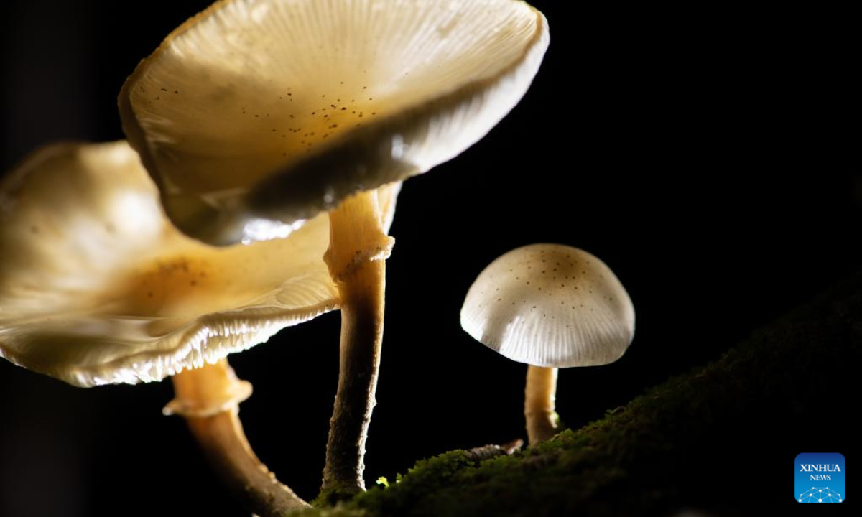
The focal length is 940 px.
1. Tell me the distance from the camera to the mushroom at (549, 319). [inches] Digits only.
6.2
2. Depth of the curved mushroom stem at (356, 335) from the viewer? [inches] Digits only.
5.7
3. How much distance separates the camera from point (202, 276)? [inches] Digits only.
6.5
4. Can you tell how far point (212, 264) is from the camera? [inches] Digits only.
6.5
5. Point (830, 131) — depth? [inches] Digits only.
8.3
6. Along the viewing direction, how far away is point (599, 31)? [inches] Digits only.
8.4
